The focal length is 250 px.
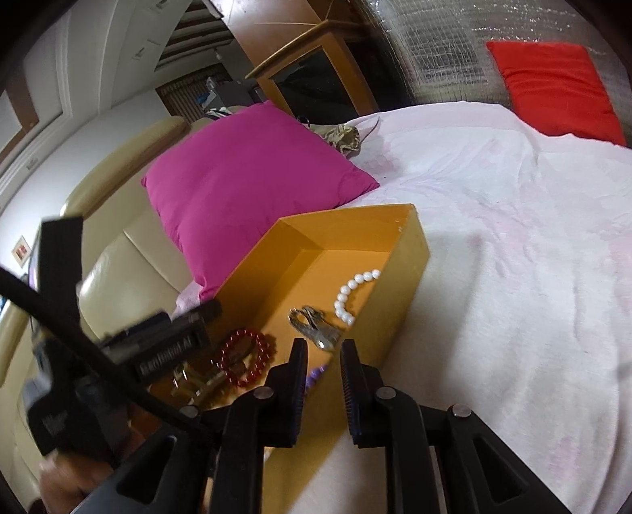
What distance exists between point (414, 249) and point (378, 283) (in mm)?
63

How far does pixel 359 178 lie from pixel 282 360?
1.161 ft

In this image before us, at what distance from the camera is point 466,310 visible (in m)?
0.17

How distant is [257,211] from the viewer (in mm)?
397

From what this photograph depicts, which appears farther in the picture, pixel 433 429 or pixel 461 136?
pixel 461 136

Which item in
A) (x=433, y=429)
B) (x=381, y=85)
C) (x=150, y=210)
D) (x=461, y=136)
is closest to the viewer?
(x=433, y=429)

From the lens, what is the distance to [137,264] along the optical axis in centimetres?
44.3

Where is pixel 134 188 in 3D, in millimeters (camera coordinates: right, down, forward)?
(-513, -208, 547)

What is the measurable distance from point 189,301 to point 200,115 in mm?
4690

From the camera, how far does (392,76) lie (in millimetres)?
746

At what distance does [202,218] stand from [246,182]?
0.315 feet

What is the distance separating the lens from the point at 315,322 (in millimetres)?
225

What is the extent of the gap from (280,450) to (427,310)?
0.509 ft

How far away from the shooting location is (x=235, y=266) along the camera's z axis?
406mm

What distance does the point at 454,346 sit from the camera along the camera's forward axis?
0.15 m

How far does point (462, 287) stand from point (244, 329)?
0.23 meters

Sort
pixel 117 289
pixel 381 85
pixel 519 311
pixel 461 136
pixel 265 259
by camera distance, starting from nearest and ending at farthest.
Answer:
pixel 519 311 < pixel 265 259 < pixel 461 136 < pixel 117 289 < pixel 381 85

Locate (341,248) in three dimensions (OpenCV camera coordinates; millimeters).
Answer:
(33, -11, 313)

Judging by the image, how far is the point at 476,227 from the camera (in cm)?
22.6

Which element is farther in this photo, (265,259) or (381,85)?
(381,85)

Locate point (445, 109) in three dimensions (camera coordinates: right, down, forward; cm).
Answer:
(29.7, -35.4, 44.9)

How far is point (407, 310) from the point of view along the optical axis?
0.20 meters

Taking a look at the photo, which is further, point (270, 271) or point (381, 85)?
point (381, 85)
